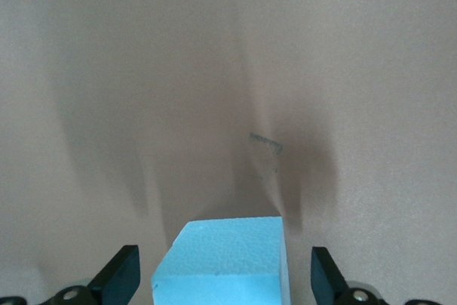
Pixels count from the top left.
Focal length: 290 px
- Distance, please: fingertips to the light blue block. (Unit: inches)
- about 1.8 inches
